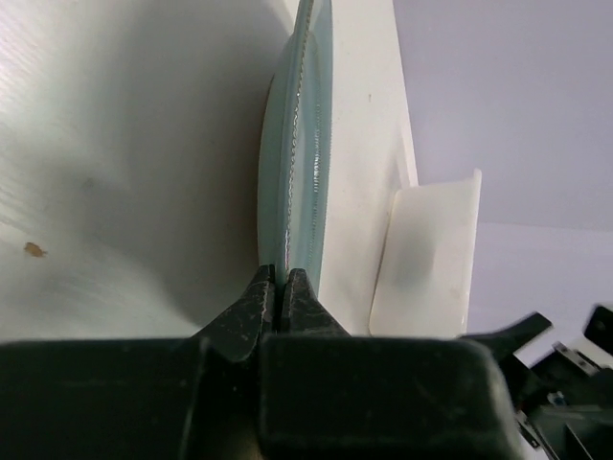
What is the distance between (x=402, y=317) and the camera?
0.512 meters

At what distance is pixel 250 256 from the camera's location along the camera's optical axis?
23.9cm

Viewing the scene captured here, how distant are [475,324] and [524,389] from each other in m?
0.575

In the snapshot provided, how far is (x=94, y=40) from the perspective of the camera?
0.432 feet

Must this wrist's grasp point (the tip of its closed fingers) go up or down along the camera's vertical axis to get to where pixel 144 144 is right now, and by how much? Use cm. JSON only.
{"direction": "up", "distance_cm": 5.4}

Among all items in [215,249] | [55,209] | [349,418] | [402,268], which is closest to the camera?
[349,418]

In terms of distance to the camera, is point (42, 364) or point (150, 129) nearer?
point (42, 364)

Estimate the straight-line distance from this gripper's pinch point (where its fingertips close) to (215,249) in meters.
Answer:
0.069

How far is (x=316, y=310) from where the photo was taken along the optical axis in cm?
9.8

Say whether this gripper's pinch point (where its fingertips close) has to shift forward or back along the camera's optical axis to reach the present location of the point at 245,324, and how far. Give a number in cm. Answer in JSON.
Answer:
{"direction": "back", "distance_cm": 6.2}

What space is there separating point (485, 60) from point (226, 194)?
580 millimetres

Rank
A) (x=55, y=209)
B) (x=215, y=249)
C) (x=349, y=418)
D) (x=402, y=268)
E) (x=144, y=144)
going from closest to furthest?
(x=349, y=418), (x=55, y=209), (x=144, y=144), (x=215, y=249), (x=402, y=268)

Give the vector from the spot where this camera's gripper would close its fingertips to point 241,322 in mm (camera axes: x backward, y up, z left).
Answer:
(60, -4, 8)

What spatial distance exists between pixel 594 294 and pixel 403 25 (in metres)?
0.736

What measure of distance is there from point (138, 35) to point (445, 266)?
1.534 ft

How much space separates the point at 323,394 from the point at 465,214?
0.557m

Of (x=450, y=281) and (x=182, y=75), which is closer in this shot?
(x=182, y=75)

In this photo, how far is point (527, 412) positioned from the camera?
357mm

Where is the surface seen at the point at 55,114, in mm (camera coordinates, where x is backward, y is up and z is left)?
(-121, 39, 80)

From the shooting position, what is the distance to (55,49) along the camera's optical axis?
0.394 feet

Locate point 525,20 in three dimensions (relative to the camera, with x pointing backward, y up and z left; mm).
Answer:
(-530, 304, -323)

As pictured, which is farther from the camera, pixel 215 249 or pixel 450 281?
pixel 450 281

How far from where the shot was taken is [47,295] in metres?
0.124

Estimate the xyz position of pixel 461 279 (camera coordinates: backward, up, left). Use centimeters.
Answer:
(-49.1, -6.0, -21.2)

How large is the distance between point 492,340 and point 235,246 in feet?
0.982

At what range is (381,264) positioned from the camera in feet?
1.881

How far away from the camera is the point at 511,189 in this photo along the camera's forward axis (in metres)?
0.862
